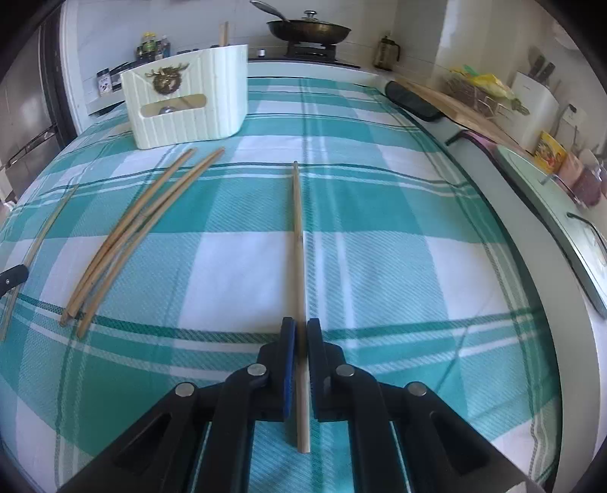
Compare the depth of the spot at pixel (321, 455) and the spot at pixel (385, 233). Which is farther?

The spot at pixel (385, 233).

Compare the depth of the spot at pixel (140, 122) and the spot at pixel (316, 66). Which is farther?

The spot at pixel (316, 66).

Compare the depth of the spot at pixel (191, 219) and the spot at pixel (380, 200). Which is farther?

The spot at pixel (380, 200).

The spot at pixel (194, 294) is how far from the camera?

13.3 cm.

